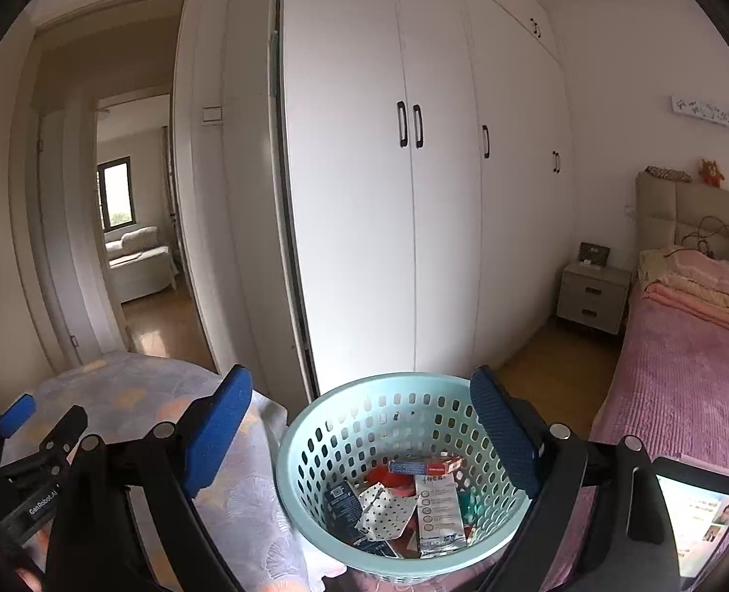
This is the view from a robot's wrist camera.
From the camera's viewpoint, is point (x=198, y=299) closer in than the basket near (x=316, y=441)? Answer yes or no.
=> No.
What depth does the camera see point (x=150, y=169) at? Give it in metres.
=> 3.54 m.
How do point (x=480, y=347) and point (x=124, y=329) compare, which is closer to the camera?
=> Point (x=480, y=347).
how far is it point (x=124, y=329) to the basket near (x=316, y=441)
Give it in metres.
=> 2.68 m.
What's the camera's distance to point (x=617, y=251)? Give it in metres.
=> 1.49 m.
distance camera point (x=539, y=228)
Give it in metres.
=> 1.34 m.
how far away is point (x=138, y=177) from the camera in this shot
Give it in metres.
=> 3.46 m.
